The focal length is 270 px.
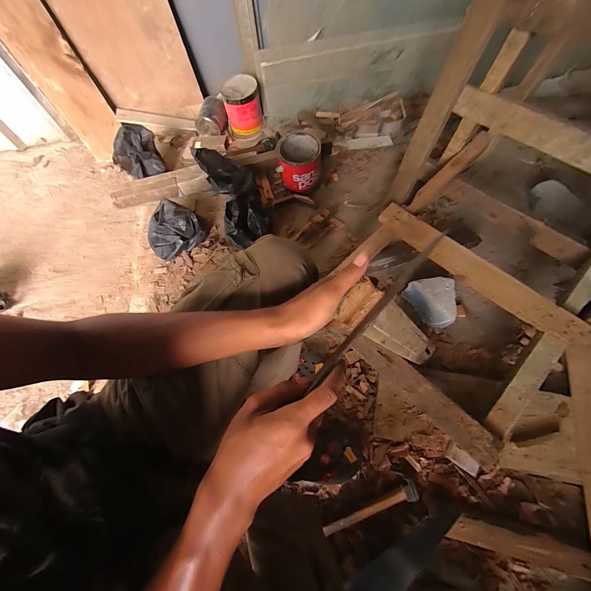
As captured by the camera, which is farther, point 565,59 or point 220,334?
point 565,59

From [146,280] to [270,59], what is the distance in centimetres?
102.5

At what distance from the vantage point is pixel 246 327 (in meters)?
0.29

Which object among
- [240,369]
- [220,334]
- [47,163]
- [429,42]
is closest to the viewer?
[220,334]

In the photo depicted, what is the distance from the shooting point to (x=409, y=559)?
1.743 ft

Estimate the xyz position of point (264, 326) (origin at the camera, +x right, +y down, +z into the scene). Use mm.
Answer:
(-33, 33, 283)

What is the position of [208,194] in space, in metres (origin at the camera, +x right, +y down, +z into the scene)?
(-0.346, -0.401, 1.058)

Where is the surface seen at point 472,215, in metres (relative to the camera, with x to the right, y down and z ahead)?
(0.608, -0.275, 0.916)

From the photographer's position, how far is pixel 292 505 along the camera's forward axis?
499 millimetres

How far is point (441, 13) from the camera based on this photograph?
105.2 cm

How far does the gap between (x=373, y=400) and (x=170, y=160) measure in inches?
49.69

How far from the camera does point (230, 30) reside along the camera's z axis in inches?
41.91

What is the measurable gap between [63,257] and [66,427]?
0.97 m

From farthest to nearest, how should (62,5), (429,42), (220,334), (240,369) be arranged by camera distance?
(429,42) → (62,5) → (240,369) → (220,334)

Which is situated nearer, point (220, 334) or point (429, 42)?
point (220, 334)

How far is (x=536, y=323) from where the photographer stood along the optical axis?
0.58 metres

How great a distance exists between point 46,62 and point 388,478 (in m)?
1.68

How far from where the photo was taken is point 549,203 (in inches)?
33.86

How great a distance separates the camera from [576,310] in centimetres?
57.8

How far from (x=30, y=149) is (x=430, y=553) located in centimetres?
214.1

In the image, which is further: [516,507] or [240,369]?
[516,507]

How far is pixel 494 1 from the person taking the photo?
1.434 ft

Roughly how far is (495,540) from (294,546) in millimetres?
415
